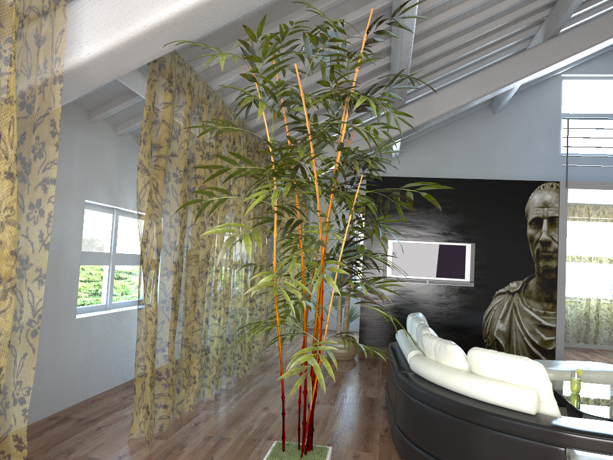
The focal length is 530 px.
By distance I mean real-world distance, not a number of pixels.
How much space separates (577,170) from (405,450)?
783 centimetres

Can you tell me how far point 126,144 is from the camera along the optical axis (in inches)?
188

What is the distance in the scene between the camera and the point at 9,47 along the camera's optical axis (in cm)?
685

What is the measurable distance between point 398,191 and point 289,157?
517 mm

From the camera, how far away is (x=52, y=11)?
6492 millimetres

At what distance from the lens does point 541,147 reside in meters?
9.51

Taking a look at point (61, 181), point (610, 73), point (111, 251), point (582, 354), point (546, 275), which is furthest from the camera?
point (610, 73)

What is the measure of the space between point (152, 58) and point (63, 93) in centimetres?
48

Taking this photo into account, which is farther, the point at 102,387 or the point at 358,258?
the point at 102,387

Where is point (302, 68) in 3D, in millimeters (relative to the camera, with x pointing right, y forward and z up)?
(-36, 4858, 1476)

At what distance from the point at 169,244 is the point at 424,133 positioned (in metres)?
5.13

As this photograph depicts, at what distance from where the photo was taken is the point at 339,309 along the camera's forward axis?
691cm

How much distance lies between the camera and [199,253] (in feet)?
32.7

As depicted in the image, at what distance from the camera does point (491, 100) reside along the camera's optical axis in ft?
31.5

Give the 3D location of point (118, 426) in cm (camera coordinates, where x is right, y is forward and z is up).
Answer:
(-131, 369, -136)

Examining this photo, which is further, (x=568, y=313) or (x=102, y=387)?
(x=568, y=313)

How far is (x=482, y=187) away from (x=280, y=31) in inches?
240

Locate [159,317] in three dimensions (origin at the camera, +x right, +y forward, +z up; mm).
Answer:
(-1888, 6818, -1126)

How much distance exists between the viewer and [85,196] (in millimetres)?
4172

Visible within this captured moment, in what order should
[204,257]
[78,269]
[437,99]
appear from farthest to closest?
[204,257], [437,99], [78,269]

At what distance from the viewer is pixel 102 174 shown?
4401 millimetres

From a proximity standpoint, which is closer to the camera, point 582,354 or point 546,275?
point 546,275

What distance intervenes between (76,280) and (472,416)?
9.90ft
